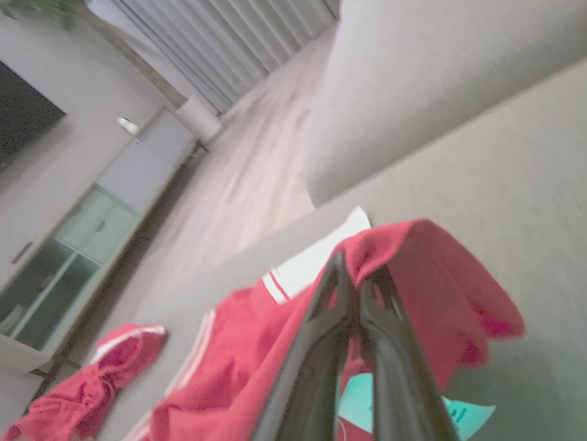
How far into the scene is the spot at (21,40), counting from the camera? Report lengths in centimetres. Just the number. 285.9
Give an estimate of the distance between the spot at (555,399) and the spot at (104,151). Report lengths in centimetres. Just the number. 328.5
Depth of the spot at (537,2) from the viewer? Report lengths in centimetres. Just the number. 45.9
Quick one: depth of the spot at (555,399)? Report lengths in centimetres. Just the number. 15.0
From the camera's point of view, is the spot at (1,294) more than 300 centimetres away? No.
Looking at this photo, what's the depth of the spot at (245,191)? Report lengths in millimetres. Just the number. 1975
